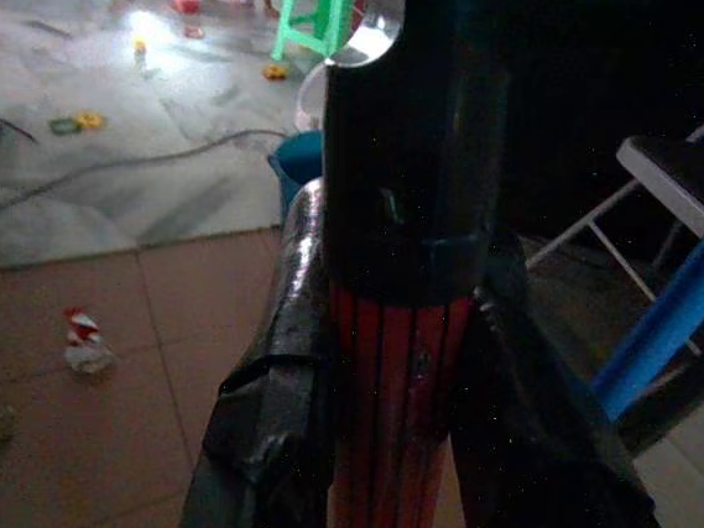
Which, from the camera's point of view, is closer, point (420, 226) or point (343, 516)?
point (420, 226)

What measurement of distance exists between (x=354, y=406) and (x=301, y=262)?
2.4cm

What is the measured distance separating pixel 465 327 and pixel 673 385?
31.60 inches

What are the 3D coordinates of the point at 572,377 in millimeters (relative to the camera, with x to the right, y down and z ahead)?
(28, 15, 64)

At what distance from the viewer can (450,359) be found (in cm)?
7.3

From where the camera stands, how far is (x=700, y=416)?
0.672m

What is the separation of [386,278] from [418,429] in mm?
28

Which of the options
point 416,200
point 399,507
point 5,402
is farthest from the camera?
point 5,402

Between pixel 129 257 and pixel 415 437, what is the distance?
1154mm

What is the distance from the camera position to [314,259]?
0.081m

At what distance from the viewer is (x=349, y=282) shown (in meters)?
0.067

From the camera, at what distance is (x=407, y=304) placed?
64 mm

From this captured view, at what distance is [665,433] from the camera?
0.719 metres

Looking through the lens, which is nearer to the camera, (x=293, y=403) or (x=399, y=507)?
(x=293, y=403)

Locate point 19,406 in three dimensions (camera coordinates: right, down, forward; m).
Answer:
(-0.559, 0.239, 0.845)

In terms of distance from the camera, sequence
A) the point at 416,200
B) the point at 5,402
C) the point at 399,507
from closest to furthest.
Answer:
1. the point at 416,200
2. the point at 399,507
3. the point at 5,402

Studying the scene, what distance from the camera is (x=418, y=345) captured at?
0.067m

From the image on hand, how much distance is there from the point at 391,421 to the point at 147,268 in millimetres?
1122

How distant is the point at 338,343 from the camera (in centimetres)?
7.3

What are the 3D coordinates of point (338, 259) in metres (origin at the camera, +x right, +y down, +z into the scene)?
(-0.002, -0.001, 0.066)

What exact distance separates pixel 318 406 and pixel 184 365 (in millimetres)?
953

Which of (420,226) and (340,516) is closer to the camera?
(420,226)

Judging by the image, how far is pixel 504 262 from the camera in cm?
7.8
